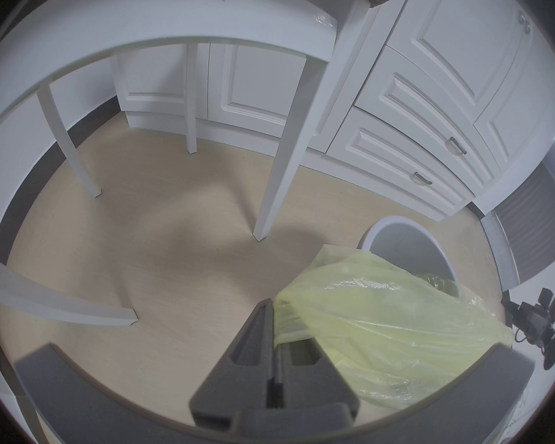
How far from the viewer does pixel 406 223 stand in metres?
0.19

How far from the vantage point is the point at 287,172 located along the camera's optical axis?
20.9 centimetres

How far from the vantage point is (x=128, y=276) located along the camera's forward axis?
0.26 m

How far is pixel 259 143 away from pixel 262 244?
13.66 inches

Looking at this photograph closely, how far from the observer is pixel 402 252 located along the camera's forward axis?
22.8cm

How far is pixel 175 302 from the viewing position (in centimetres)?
26.6

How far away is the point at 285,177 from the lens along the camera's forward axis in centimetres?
21.6

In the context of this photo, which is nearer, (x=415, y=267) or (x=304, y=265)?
(x=415, y=267)

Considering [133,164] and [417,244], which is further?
[133,164]

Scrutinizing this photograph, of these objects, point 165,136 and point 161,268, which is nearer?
point 161,268

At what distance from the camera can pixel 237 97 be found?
38.3 cm

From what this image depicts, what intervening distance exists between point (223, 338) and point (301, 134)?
0.35 meters

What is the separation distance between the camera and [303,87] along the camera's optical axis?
124 mm

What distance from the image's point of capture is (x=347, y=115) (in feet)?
1.26

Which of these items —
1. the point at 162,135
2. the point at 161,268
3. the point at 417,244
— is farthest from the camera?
the point at 162,135

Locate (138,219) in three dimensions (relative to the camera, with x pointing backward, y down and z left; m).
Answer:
(-0.322, -0.004, 0.339)

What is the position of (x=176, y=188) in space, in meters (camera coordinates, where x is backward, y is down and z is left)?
(-0.394, -0.092, 0.276)

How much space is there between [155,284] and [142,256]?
2.82 inches

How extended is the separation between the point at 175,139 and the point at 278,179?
520 mm

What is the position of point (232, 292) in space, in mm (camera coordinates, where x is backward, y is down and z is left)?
(-309, 143, 90)

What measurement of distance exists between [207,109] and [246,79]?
0.522ft

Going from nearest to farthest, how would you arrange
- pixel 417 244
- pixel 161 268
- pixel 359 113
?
1. pixel 417 244
2. pixel 161 268
3. pixel 359 113

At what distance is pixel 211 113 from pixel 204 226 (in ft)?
1.17
